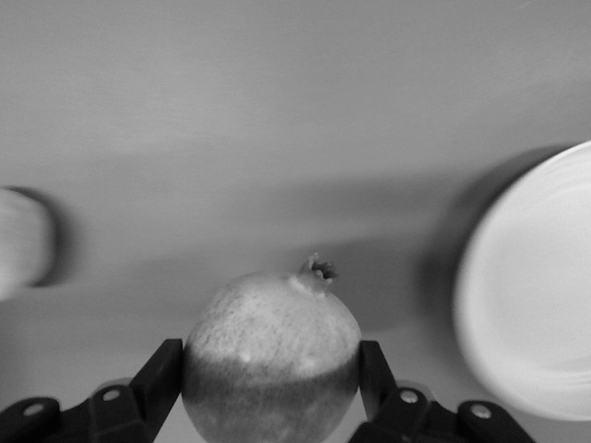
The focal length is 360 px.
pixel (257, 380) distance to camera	12.4 centimetres.
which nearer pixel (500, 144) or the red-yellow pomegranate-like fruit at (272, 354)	The red-yellow pomegranate-like fruit at (272, 354).
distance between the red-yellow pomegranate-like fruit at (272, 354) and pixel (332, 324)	2.7 centimetres.
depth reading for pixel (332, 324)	14.1 centimetres.
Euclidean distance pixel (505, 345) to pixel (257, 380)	25.2 centimetres.
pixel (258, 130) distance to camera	26.7 centimetres.
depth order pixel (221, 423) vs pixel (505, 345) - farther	Pixel (505, 345).
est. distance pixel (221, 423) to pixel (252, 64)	22.8 centimetres.
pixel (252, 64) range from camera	25.8 centimetres.
